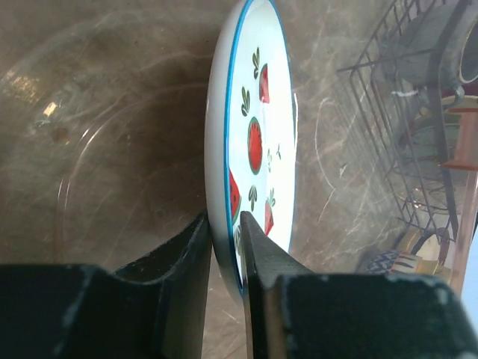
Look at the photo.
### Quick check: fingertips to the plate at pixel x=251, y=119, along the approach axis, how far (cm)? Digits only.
7.4

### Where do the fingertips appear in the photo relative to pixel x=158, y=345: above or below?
above

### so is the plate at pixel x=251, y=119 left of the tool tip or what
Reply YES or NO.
NO

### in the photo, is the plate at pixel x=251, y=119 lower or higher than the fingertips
higher

